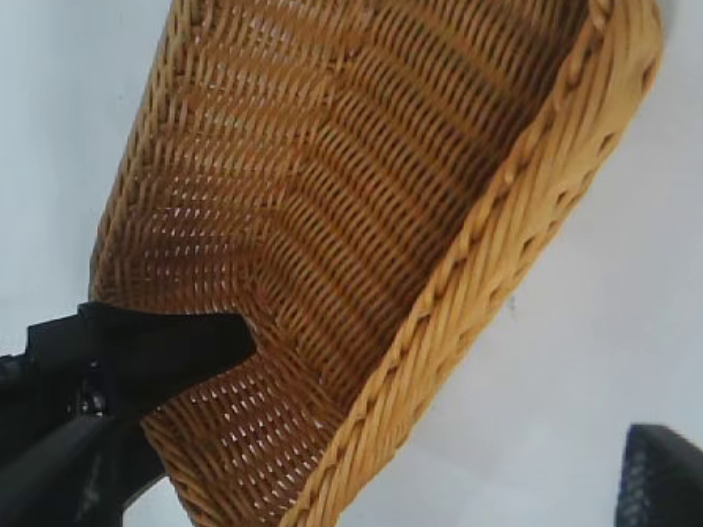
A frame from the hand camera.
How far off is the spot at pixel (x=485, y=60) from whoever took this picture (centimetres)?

31.5 cm

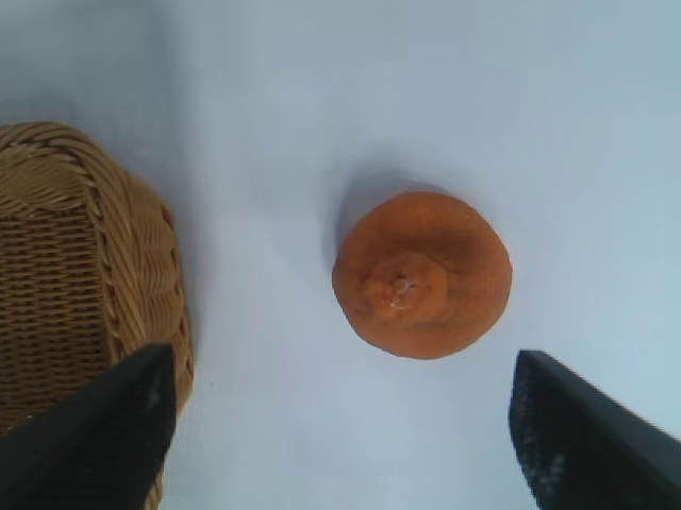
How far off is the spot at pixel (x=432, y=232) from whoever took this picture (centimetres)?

27.6 cm

